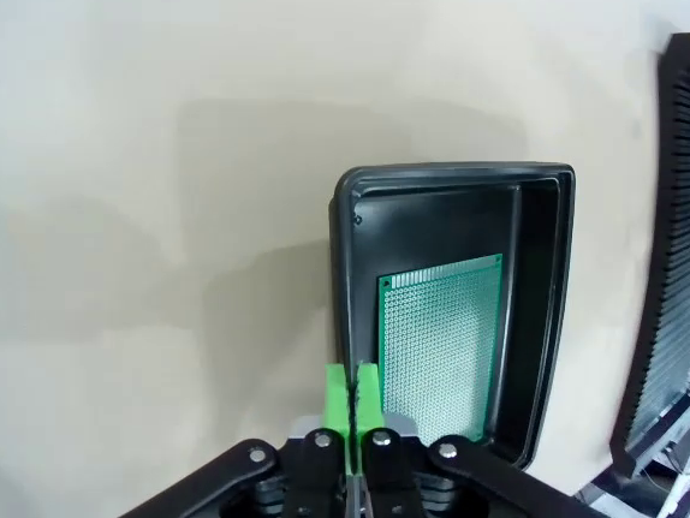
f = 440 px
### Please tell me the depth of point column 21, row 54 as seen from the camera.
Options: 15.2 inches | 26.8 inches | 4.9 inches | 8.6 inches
4.9 inches

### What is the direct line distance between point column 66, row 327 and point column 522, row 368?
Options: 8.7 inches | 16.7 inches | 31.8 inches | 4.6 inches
8.7 inches

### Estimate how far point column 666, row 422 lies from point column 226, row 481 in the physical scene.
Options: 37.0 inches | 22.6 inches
22.6 inches

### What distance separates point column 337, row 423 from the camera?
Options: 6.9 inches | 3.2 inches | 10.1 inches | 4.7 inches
4.7 inches

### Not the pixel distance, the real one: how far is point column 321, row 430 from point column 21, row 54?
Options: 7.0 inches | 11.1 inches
7.0 inches

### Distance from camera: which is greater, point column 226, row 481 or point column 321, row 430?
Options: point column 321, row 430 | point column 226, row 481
point column 321, row 430

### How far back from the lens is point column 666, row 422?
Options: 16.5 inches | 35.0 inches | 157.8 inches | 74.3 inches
16.5 inches

